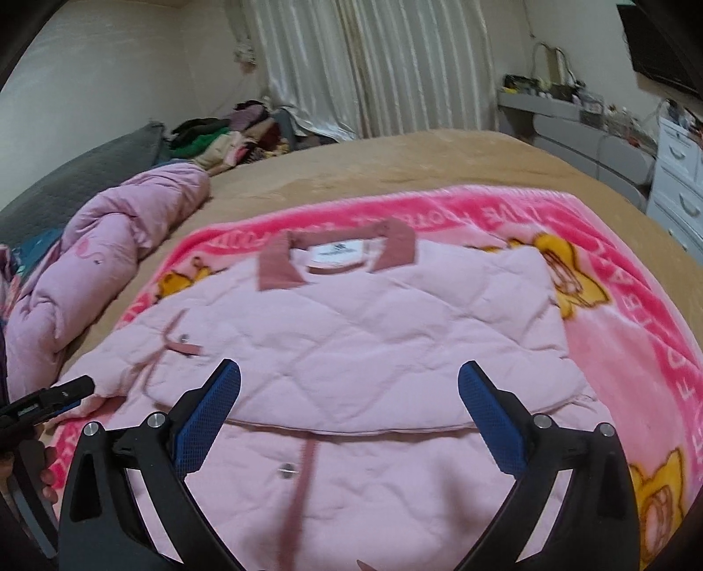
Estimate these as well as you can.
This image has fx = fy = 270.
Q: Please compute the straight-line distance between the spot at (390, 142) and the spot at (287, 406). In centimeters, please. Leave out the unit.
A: 122.5
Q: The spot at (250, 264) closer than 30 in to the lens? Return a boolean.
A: true
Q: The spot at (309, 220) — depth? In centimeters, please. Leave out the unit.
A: 55.1
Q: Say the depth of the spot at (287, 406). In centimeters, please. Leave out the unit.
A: 19.7
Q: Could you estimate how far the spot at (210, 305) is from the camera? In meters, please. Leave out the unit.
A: 0.350
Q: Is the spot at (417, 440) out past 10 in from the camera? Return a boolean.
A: false
